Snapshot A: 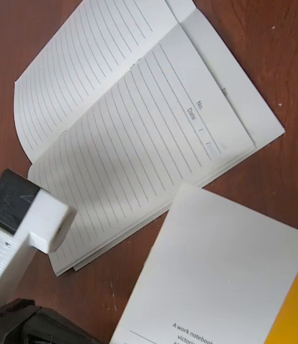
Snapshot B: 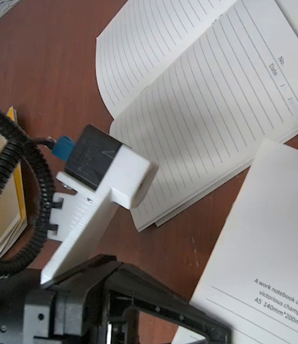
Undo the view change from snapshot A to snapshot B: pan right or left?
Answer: right
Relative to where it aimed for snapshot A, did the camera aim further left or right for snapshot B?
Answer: left
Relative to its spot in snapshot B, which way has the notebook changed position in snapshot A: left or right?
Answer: left
